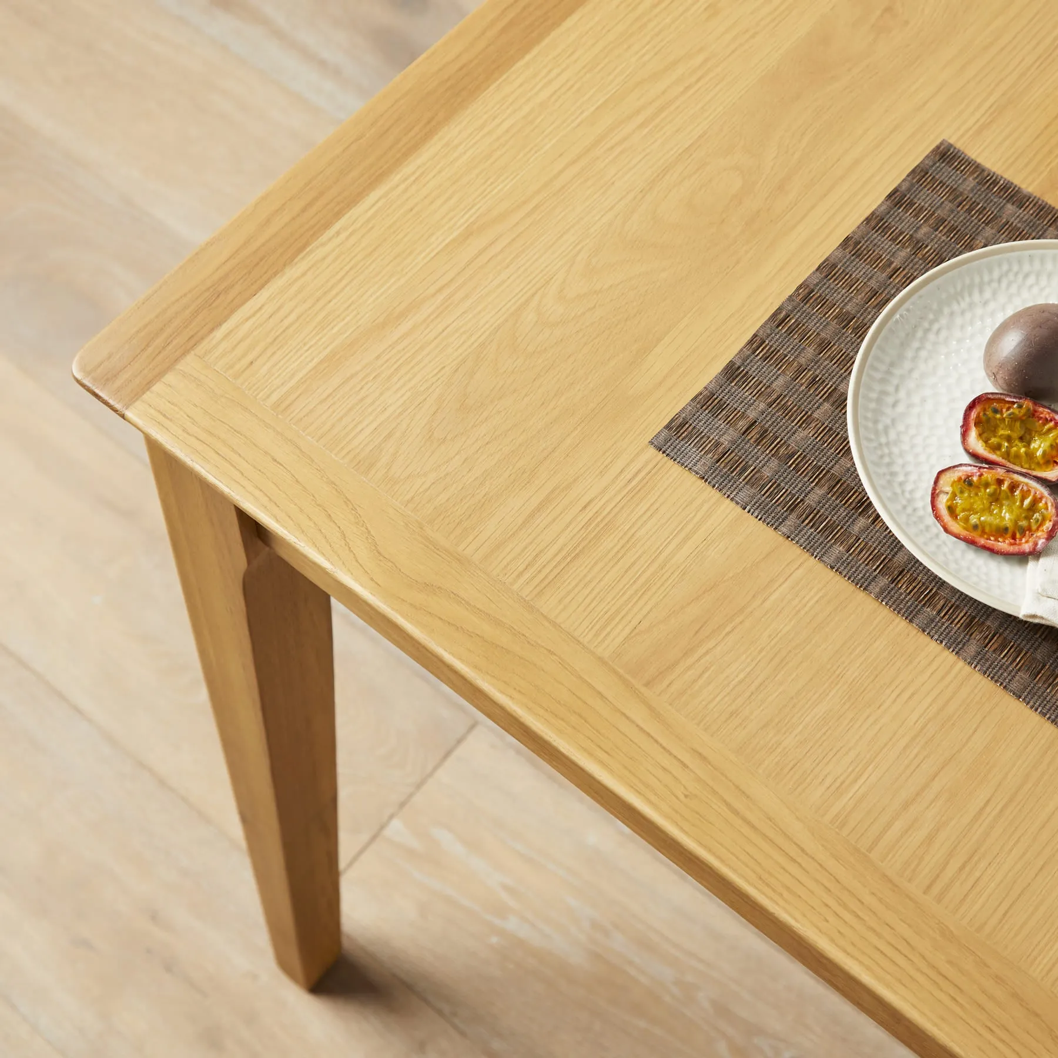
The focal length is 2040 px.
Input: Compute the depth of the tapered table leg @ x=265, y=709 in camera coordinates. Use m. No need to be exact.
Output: around 1.71m
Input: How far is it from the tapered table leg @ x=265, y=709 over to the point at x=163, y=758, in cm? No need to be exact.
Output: around 63cm
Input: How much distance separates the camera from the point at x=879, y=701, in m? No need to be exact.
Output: around 1.40m
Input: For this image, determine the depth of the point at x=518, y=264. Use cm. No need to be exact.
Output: around 154cm
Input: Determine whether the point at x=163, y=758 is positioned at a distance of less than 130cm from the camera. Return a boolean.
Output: false
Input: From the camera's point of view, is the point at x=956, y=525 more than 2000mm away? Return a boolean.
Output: false
